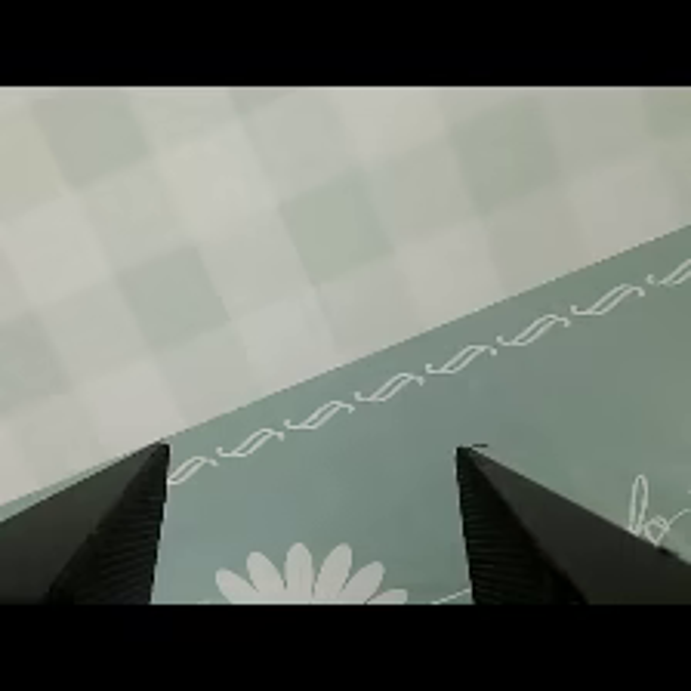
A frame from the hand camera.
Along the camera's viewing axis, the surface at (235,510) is 0.36 m out.
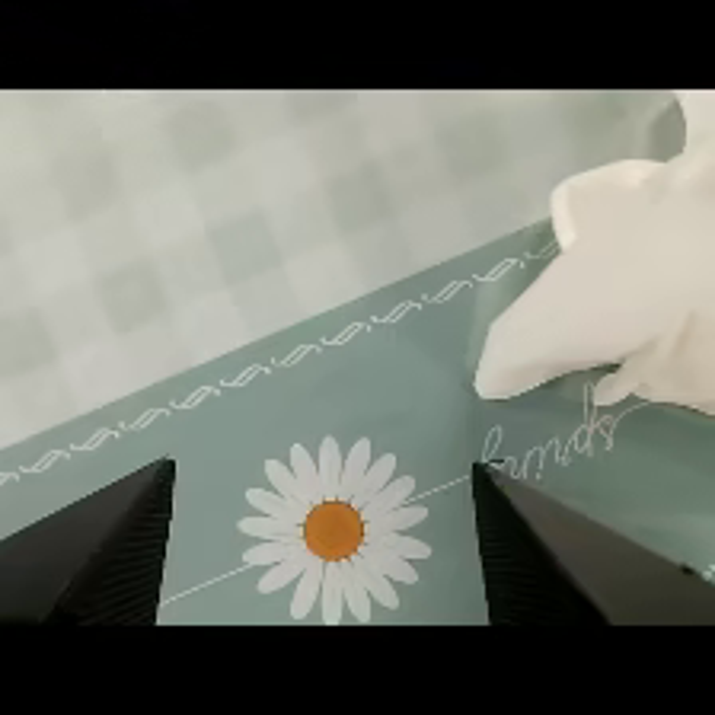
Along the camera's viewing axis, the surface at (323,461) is 0.49 m out.
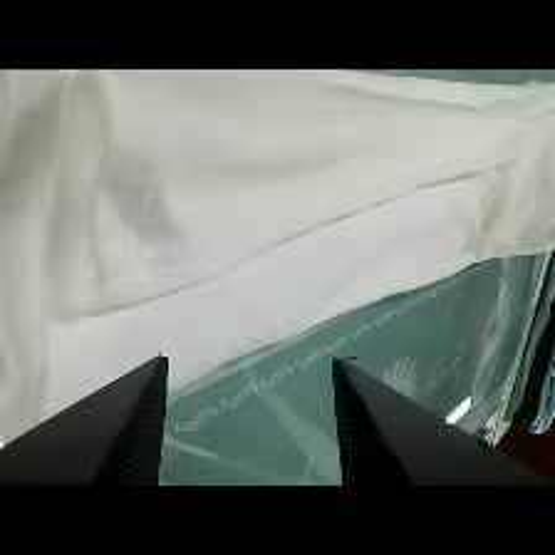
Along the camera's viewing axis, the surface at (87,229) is 0.22 m out.
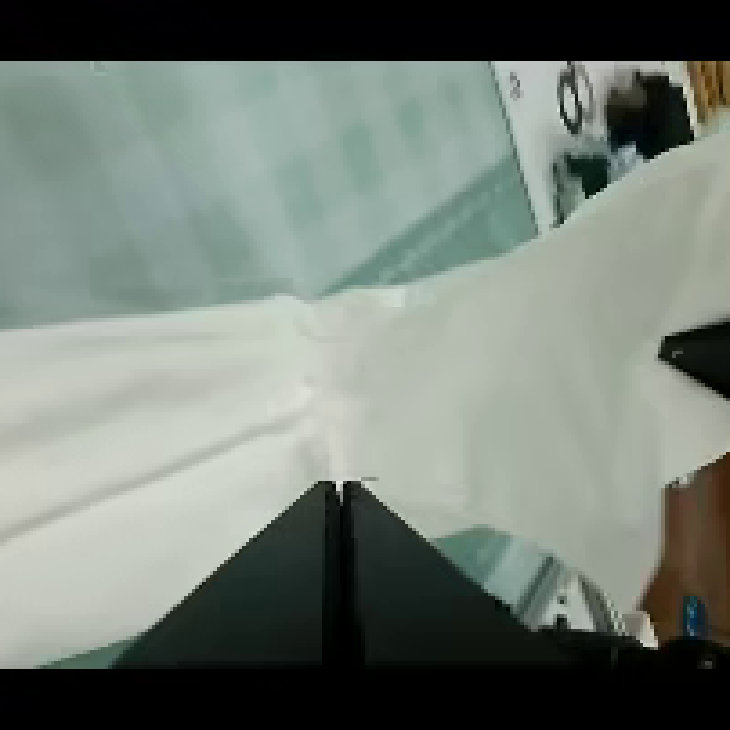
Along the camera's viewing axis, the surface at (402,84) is 0.63 m out.
